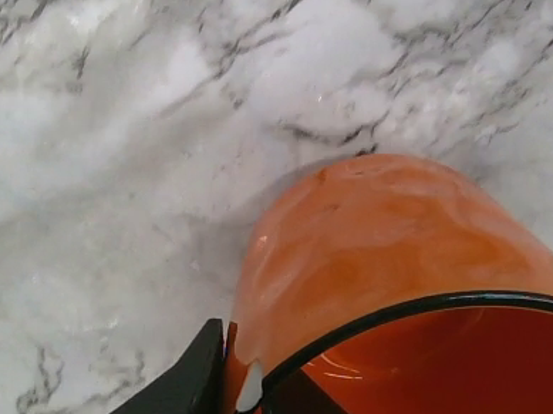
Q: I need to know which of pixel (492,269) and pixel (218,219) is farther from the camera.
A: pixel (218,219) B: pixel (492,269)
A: A
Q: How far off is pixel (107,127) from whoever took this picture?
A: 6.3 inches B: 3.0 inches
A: A
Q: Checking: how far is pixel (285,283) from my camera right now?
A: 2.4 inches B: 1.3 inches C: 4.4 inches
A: C
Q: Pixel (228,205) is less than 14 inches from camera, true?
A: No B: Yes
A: B
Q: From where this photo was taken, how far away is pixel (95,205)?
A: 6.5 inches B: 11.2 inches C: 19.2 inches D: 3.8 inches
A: A
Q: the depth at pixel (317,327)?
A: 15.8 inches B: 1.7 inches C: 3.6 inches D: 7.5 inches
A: C
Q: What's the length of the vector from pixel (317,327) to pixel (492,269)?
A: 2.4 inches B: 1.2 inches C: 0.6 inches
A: B
